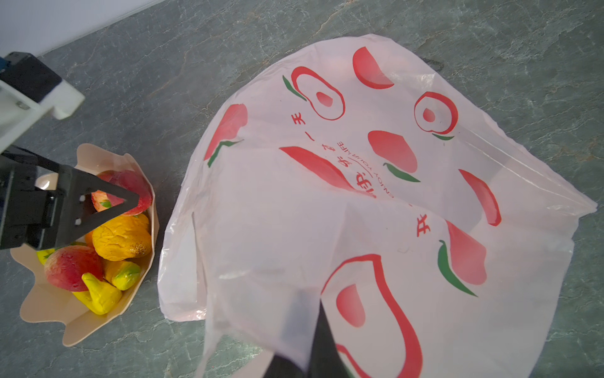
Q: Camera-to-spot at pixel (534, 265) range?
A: 211 millimetres
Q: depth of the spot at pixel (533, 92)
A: 264 millimetres
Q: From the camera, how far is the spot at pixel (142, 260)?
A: 299 millimetres
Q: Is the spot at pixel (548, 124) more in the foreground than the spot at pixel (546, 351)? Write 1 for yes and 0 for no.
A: 0
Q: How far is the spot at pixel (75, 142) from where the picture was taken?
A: 421 millimetres
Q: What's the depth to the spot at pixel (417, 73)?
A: 267 millimetres
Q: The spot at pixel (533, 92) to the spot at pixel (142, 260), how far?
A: 558 millimetres
